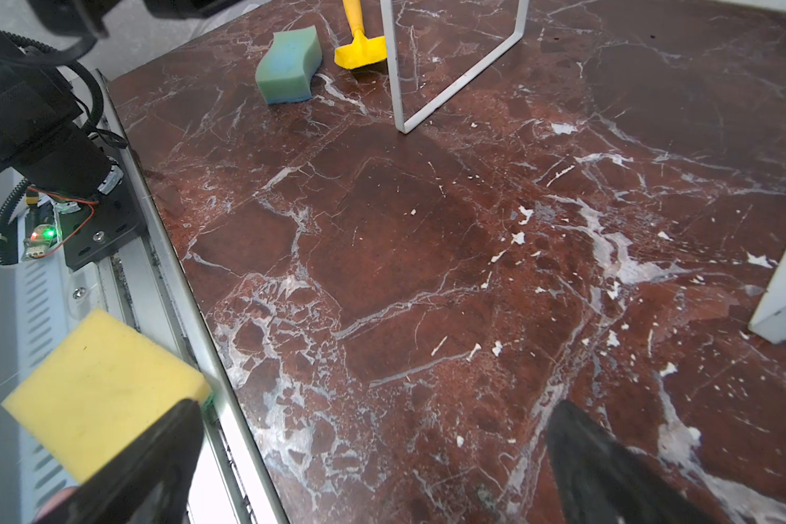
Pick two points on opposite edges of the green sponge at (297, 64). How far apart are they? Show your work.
Real size ≈ 8.4 cm
Endpoints: (255, 72), (321, 61)
Size in pixels = sqrt((321 - 255)^2 + (72 - 61)^2) = 67 px
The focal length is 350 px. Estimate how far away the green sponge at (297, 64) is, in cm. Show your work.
Distance from the camera = focal length * real size / size in pixels = 350 * 8.4 / 67 = 43.9 cm
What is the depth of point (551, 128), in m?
0.322
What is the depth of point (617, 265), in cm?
23.8
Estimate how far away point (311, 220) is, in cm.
30.8
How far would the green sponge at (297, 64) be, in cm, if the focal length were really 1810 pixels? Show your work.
Distance from the camera = focal length * real size / size in pixels = 1810 * 8.4 / 67 = 226.9 cm
